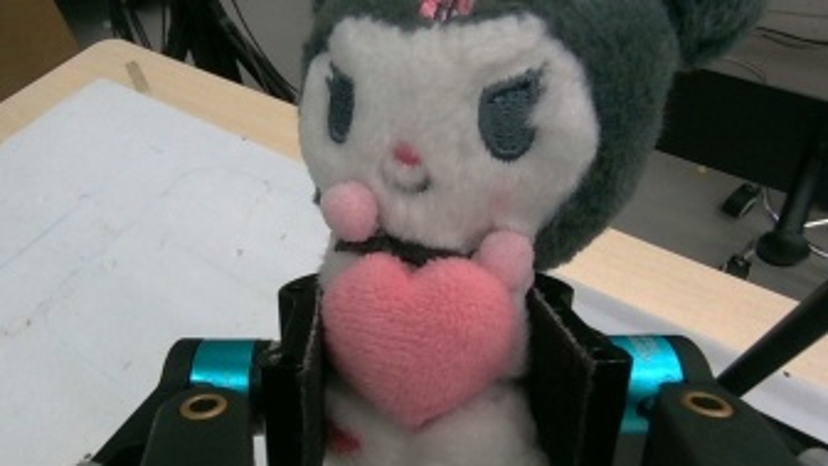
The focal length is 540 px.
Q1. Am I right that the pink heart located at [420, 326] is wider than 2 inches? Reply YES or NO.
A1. NO

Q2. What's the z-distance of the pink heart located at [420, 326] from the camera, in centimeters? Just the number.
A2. 7.9

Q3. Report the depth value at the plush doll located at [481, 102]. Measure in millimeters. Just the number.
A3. 74

